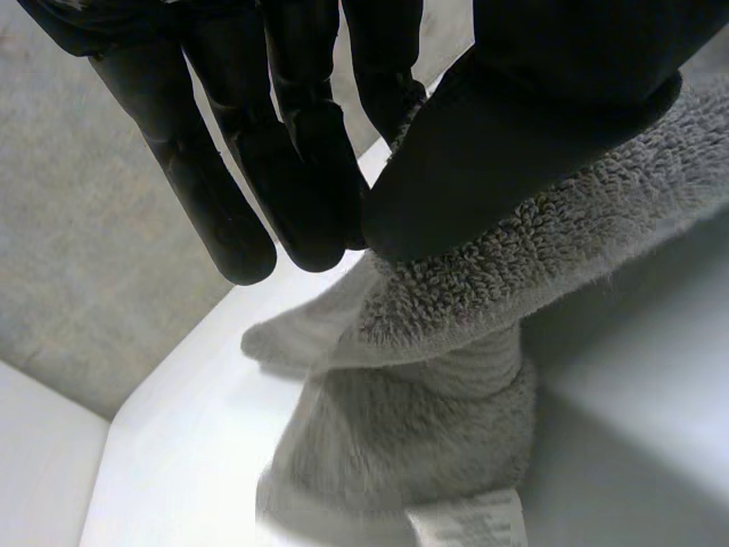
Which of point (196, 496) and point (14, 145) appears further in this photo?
point (14, 145)

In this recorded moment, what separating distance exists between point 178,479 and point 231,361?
0.13 m

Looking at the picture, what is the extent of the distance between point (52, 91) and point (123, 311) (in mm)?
297

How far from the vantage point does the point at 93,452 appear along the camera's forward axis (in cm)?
57.6

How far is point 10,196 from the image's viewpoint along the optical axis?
0.56m

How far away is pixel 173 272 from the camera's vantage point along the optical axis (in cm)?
65.3

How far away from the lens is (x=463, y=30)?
2.375 ft

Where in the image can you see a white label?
(467, 524)

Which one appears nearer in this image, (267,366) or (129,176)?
(267,366)

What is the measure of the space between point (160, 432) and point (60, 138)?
1.275 ft

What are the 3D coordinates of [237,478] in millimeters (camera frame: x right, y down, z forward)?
(-97, 152, 337)

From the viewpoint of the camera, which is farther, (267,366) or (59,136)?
(59,136)

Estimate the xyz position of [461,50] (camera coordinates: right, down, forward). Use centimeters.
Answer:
(15.9, -37.3, 73.2)

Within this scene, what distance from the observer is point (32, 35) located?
1.731ft

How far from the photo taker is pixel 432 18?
0.70 metres

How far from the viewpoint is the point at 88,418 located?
0.63 m

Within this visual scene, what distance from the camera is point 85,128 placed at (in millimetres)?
569

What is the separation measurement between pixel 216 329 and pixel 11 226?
288 millimetres
